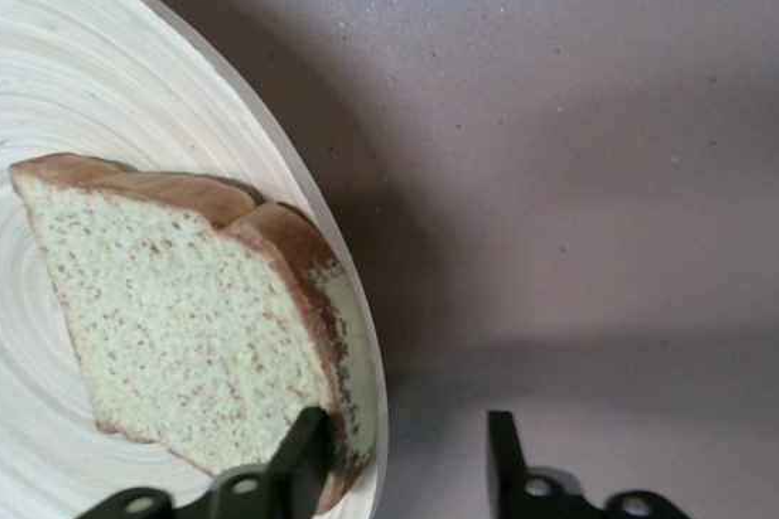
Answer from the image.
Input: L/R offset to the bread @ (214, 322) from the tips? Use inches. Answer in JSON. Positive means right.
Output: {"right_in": -2.3}
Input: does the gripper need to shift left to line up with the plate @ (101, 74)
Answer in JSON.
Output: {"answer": true}
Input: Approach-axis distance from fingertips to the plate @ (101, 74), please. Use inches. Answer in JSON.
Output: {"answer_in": 0.8}
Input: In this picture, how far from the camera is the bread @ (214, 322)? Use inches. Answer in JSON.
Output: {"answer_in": 6.4}
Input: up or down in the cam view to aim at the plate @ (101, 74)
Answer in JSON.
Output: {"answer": "up"}
